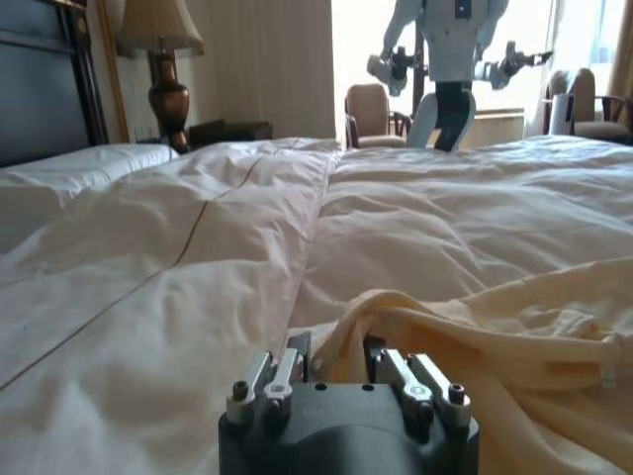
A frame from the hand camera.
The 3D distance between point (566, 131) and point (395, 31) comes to 88.4 inches.
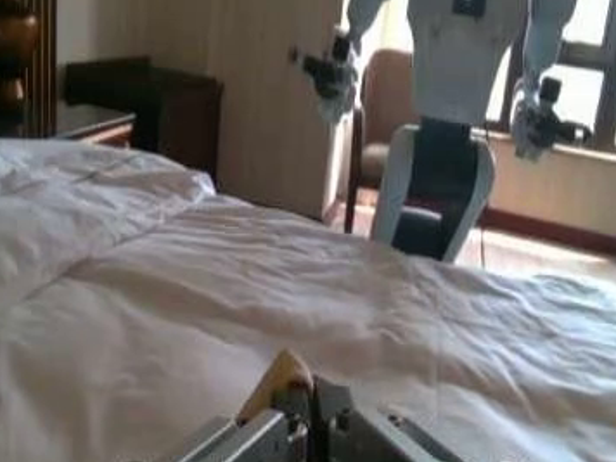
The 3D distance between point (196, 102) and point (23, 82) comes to 39.7 inches.
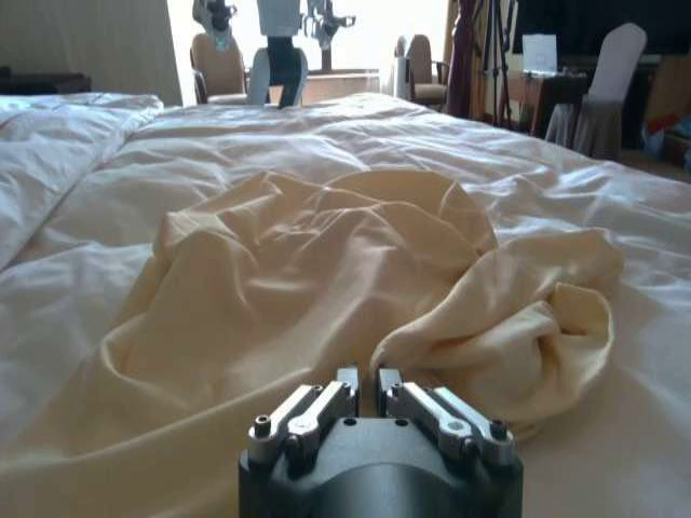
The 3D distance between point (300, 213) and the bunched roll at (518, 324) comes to 10.2 inches.
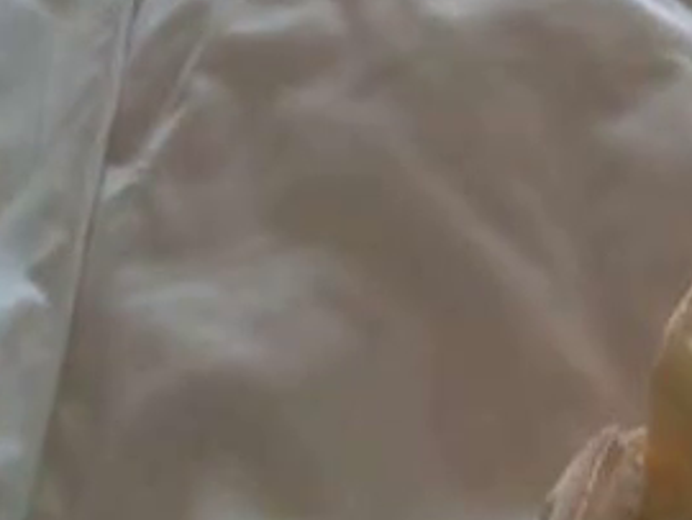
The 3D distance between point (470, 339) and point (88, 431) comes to 4.8 inches.
